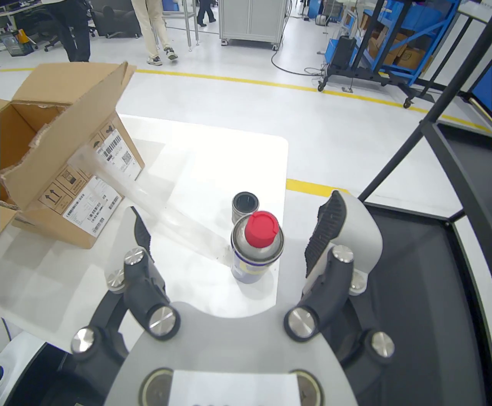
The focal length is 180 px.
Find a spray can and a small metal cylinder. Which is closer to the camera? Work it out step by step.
Spray can: pixel (257, 246), depth ≈ 19.6 cm
Small metal cylinder: pixel (245, 203), depth ≈ 35.7 cm
Depths: 19.6 < 35.7
Closer: spray can
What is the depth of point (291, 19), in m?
4.037
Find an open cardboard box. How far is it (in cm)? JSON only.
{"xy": [57, 153], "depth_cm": 23.9}
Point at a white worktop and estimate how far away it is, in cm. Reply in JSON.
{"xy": [200, 161], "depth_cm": 49.3}
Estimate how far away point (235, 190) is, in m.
0.443
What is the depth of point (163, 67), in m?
2.281
